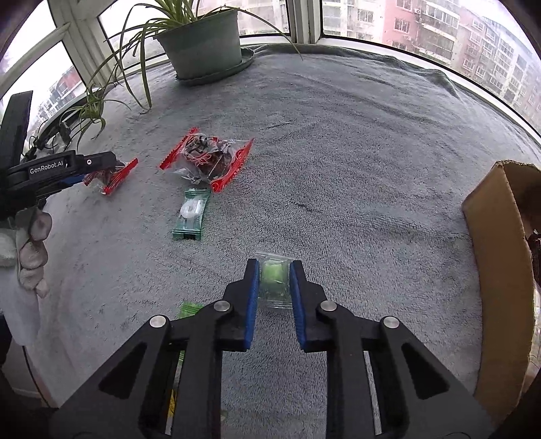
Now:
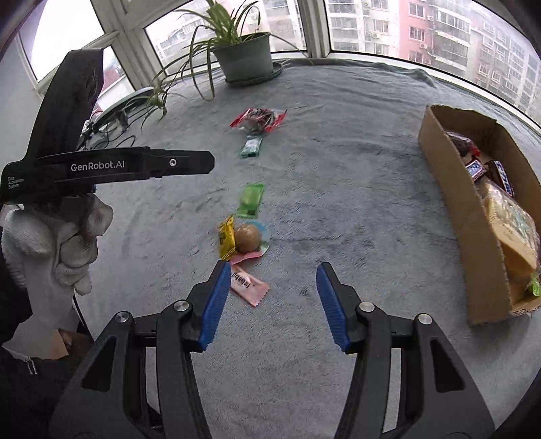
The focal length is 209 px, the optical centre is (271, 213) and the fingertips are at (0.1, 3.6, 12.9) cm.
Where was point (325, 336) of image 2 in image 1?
out of view
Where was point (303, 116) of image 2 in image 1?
[281, 148]
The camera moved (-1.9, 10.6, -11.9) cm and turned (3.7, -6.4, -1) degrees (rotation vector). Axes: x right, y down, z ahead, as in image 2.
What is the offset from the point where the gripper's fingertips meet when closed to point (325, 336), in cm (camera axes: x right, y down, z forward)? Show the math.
Same point in image 1: out of view, so can't triangulate
Depth: about 14.5 cm
Right of the camera: about 4.4 cm
Down from the camera: about 10.0 cm
Offset = (right, down, depth) - fingertips = (4.4, 10.0, 14.5) - (0.1, 3.6, 12.9) = (4.3, 6.4, 1.6) cm
Would closing now pinch that exact spot? no
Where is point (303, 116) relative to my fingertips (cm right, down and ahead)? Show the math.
Same point in image 1: (281, 148)
Lens distortion: too large to triangulate
Depth: about 30.8 cm
Right of the camera: about 5.1 cm
Down from the camera: about -15.6 cm
Offset = (right, down, depth) - fingertips = (5.1, -15.6, 30.8) - (0.1, 3.6, 12.9) = (5.0, -19.2, 17.9) cm
Would closing now pinch that exact spot? no
